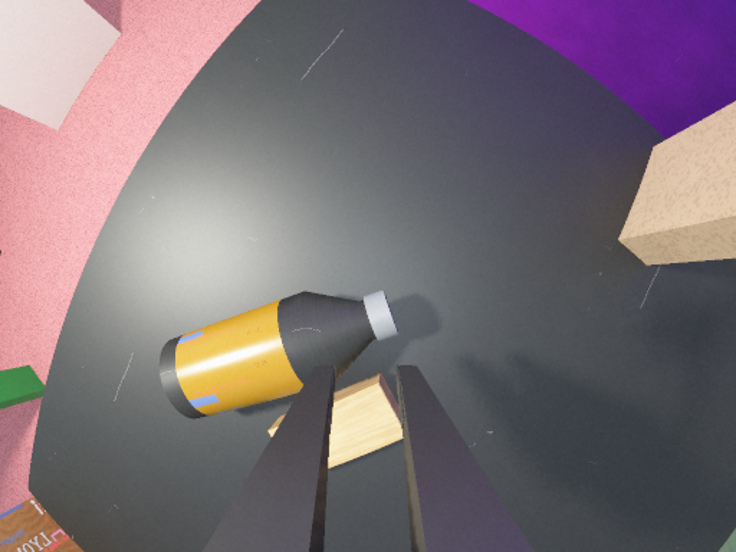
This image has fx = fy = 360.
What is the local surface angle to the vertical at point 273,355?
89°.
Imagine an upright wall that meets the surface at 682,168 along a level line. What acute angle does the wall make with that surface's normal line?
90°.
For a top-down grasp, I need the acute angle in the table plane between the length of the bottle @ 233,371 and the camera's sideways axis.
19°.
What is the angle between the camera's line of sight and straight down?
4°.
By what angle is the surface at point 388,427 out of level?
0°.
